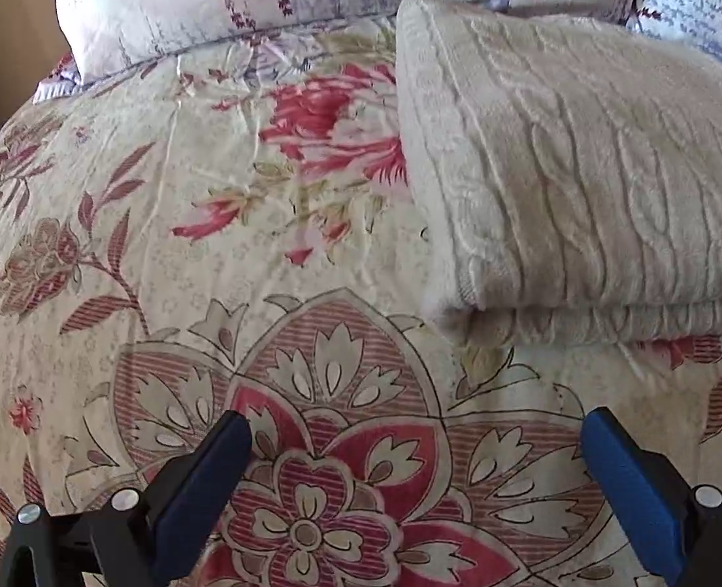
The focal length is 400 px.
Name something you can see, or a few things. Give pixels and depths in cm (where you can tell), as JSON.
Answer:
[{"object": "floral bedspread", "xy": [302, 524], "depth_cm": 10.4}, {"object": "cream cable-knit sweater", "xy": [623, 184]}]

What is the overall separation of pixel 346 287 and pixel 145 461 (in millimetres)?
96

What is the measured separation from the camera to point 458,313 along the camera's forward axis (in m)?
0.10

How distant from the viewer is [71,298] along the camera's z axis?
0.16m

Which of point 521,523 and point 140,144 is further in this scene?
point 140,144

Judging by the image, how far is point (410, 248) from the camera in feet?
0.47

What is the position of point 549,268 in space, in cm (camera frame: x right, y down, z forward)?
(4.6, -0.6, 9.2)

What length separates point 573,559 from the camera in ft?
0.28

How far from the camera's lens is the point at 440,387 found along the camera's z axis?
11.8 centimetres

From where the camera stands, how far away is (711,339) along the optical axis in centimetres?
11.3

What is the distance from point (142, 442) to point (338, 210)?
11.7 centimetres

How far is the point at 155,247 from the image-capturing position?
0.17m

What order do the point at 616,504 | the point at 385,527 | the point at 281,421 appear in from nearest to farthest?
the point at 616,504, the point at 385,527, the point at 281,421

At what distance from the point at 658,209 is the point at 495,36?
0.10 meters

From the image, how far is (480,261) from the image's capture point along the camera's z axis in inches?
3.63

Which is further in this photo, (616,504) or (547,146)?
(547,146)

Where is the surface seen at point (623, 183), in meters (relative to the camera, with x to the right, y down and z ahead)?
(0.075, -0.033, 0.096)

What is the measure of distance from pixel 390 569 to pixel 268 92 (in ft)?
0.79
